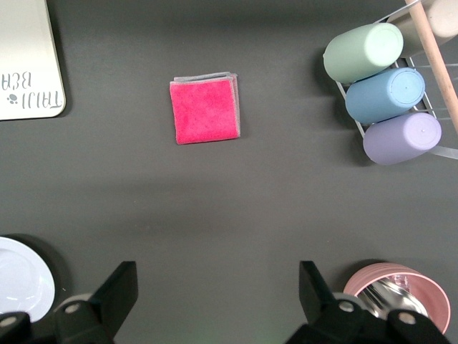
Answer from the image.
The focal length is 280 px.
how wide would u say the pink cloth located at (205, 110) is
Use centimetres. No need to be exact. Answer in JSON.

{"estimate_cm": 12}

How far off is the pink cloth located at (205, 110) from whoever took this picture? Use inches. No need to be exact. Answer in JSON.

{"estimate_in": 20}

